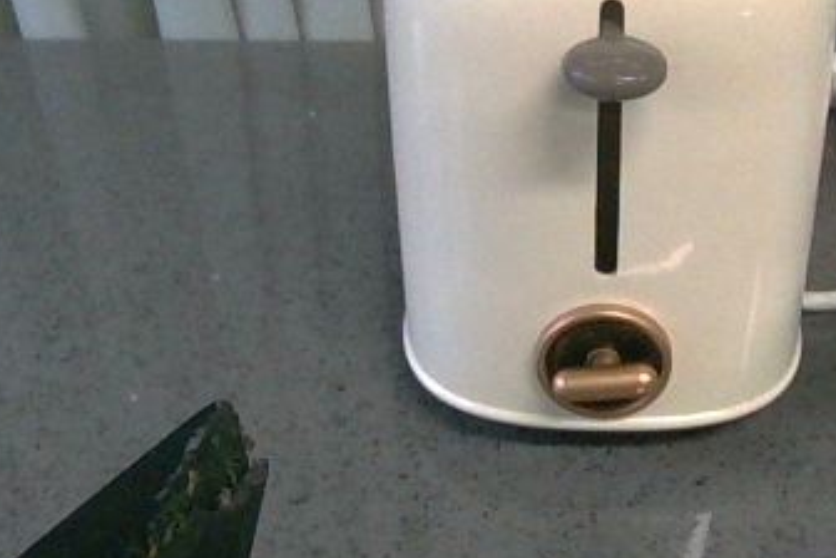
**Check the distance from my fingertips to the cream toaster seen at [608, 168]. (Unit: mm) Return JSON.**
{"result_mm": 160}

